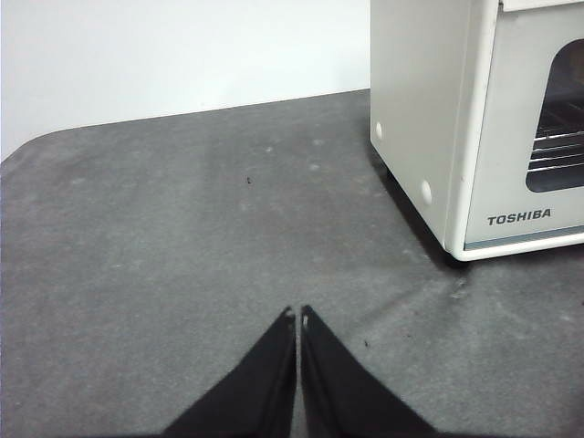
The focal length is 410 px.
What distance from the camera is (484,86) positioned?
21.3 centimetres

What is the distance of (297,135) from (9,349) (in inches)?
15.80

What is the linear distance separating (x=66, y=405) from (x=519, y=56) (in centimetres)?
31.3

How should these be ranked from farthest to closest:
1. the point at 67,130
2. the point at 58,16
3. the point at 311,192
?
the point at 67,130
the point at 58,16
the point at 311,192

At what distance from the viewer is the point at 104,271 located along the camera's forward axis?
0.35m

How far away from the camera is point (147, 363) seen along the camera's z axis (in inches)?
10.37

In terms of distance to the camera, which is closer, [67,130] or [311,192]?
[311,192]

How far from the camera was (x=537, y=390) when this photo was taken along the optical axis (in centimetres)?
22.3

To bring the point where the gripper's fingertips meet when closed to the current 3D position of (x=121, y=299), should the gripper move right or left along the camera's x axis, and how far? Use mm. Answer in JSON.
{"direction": "left", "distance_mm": 135}

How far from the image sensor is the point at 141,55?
0.64m

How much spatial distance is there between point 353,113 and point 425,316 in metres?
0.41

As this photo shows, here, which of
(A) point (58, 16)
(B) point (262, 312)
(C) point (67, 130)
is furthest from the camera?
(C) point (67, 130)

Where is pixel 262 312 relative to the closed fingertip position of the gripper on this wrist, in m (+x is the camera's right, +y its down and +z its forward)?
(-0.026, 0.039, 0.159)

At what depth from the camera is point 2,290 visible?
1.121ft

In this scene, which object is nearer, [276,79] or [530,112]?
[530,112]

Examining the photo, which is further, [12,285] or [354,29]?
[354,29]

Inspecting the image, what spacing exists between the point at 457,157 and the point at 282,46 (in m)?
0.50

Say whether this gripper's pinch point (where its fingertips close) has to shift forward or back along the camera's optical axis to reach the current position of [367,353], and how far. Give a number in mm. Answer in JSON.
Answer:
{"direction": "forward", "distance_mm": 121}

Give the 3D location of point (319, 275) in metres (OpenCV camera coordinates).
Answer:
(0.016, 0.043, 0.320)

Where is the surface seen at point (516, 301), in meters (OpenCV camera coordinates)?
(0.145, 0.055, 0.278)

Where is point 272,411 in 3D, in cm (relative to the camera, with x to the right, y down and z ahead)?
(-0.5, 3.4, 7.4)

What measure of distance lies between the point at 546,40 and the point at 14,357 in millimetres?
369

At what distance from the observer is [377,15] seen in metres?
0.35

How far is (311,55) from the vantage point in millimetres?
673

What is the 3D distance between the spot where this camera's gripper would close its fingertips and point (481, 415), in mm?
146

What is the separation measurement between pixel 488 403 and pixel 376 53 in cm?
29.3

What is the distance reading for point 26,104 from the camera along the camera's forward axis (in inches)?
25.74
